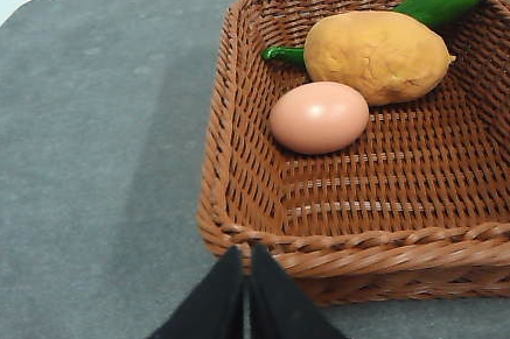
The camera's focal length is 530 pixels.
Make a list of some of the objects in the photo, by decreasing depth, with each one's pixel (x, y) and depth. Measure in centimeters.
yellow squash: [386, 56], 32.3 cm
brown egg: [316, 118], 30.2 cm

